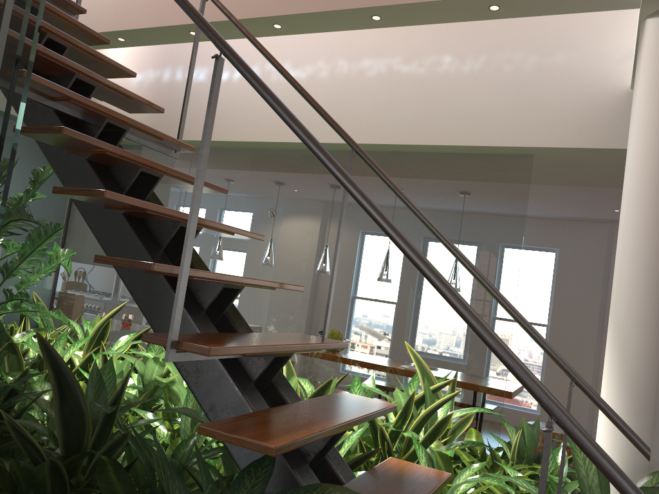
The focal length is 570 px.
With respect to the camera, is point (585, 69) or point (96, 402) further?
point (585, 69)

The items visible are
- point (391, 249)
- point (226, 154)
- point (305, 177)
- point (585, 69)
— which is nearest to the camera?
point (585, 69)

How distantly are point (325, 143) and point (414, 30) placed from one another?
2.82 feet

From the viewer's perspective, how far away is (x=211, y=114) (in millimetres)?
1318

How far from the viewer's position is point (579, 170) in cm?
337

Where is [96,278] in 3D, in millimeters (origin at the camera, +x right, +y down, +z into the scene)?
(-1820, 244, 4465)

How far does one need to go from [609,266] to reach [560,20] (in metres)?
4.83

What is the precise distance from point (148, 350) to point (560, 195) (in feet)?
13.2

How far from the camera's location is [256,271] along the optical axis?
12.6ft

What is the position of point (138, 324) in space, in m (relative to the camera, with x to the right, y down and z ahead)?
(-1.41, 0.57, 4.23)

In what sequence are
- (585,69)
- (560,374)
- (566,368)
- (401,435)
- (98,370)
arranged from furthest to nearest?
(560,374), (585,69), (401,435), (98,370), (566,368)

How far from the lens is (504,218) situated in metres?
3.20

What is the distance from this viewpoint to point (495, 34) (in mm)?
3213

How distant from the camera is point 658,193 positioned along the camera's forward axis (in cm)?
204

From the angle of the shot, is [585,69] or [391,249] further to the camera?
[391,249]

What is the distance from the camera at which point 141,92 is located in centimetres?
433

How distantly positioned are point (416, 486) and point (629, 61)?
2.45 meters

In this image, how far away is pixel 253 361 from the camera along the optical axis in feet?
5.17

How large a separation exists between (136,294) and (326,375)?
6.67 feet

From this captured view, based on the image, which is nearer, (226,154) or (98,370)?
(98,370)

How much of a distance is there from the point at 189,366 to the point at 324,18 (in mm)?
2019

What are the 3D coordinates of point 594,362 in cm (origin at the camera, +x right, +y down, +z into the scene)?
(326, 142, 702)

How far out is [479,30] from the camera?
326 centimetres
